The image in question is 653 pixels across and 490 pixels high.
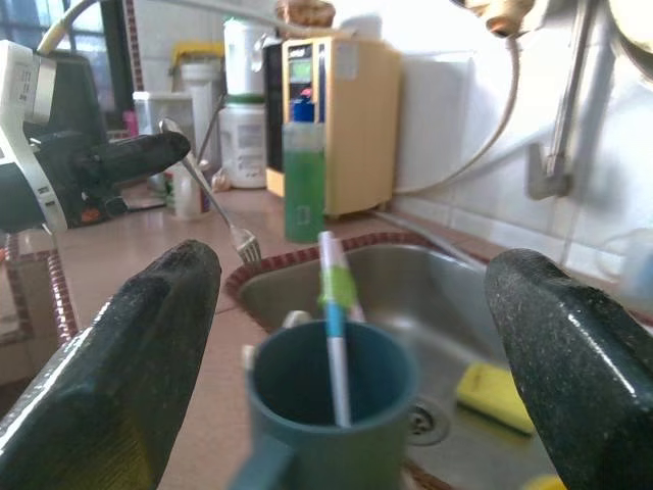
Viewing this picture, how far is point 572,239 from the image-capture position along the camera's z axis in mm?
542

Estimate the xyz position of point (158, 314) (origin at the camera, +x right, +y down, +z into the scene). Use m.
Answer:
(-0.027, 0.012, 0.066)

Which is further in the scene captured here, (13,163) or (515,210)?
(515,210)

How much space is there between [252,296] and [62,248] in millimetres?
301

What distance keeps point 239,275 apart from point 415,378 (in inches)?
14.06

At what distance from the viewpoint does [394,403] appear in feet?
0.71

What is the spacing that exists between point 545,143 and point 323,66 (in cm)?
33.2

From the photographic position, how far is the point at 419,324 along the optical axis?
649 mm

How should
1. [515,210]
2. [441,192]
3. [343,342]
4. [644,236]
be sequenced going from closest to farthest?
[343,342] → [644,236] → [515,210] → [441,192]

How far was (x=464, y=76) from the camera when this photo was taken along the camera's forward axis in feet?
2.05

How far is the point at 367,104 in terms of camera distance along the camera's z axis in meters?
0.66

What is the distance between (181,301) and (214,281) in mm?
21

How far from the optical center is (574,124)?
50.7cm

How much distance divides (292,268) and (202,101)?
2.113 ft

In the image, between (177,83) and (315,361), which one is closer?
(315,361)

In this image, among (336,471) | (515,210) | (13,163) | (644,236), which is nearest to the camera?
(336,471)

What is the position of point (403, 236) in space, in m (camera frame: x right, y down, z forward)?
(0.125, -0.005, 0.662)

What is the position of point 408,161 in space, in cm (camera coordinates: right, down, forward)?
(15.0, -14.1, 74.4)

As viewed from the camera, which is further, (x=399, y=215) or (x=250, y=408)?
(x=399, y=215)

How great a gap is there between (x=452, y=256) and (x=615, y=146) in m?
0.24

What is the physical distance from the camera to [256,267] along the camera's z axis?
1.774ft

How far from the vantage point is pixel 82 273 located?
0.51 metres

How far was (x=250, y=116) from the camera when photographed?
86.9 cm
